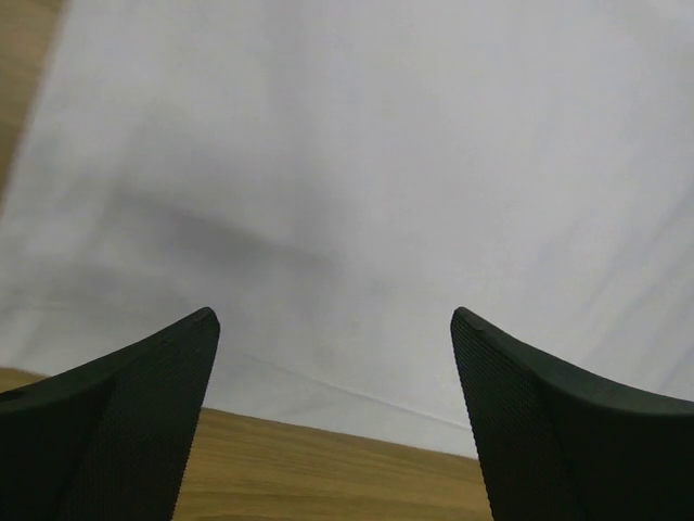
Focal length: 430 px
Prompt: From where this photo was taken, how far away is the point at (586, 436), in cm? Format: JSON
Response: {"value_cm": 6.5}

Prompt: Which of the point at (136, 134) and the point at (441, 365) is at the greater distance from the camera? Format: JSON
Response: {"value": "point at (441, 365)"}

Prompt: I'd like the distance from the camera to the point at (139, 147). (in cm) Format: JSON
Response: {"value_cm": 16.6}

